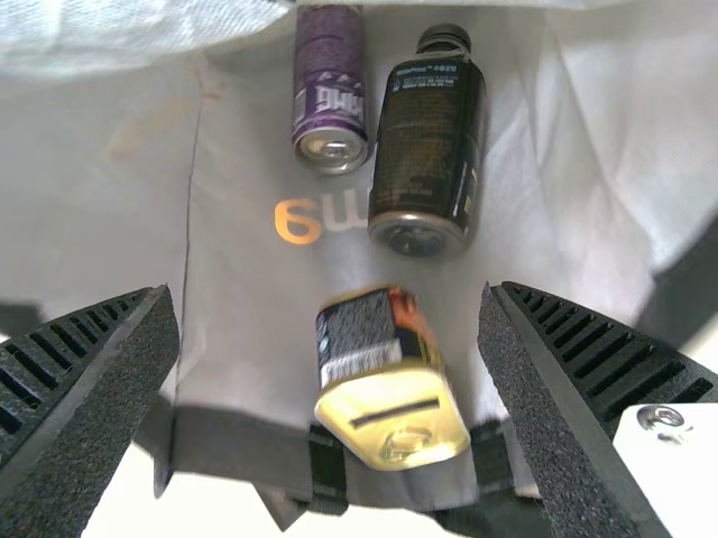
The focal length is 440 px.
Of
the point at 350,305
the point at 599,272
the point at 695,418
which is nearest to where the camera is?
the point at 695,418

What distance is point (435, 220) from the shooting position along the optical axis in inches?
9.78

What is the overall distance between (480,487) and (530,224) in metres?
0.165

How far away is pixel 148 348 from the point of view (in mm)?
98

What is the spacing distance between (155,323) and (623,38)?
384mm

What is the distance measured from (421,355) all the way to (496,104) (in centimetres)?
23.7

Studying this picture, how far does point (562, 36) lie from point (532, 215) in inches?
6.41

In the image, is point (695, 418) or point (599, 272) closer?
point (695, 418)

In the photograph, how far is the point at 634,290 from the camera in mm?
259

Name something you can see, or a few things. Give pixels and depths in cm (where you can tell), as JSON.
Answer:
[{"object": "gold-ended rectangular tin", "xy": [393, 387], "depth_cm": 18.2}, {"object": "black capped bottle", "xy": [429, 139]}]

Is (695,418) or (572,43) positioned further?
(572,43)

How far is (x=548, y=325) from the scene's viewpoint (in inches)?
3.66

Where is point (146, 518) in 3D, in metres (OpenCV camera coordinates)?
(-0.135, 0.158, 0.275)

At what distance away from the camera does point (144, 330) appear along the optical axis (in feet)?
0.316

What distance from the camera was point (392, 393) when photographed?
0.607 feet

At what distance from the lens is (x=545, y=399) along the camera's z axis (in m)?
0.076

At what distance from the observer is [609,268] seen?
0.268m

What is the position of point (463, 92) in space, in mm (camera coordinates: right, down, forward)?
(66, -111, 277)
